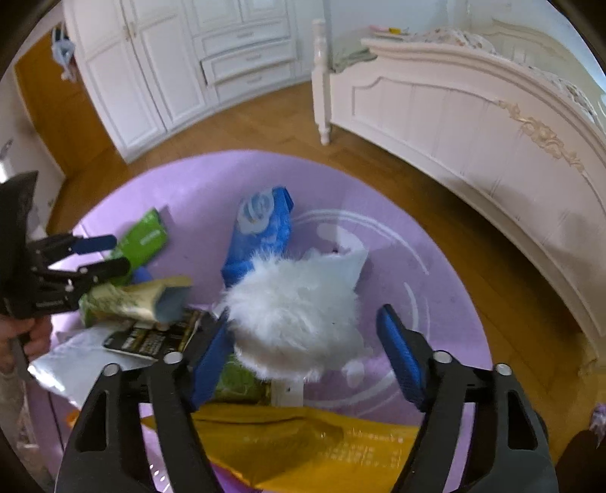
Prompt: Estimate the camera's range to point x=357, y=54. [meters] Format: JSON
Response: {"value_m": 0.65}

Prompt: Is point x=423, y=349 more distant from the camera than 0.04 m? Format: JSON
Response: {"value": true}

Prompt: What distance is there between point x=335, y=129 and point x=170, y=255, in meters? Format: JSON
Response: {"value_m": 1.32}

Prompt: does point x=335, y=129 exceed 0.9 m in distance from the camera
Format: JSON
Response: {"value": true}

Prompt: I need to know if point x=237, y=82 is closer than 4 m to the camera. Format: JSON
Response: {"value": true}

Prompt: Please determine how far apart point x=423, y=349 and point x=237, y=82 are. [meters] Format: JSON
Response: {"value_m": 2.20}

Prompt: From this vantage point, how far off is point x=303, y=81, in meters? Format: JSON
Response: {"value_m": 1.92}

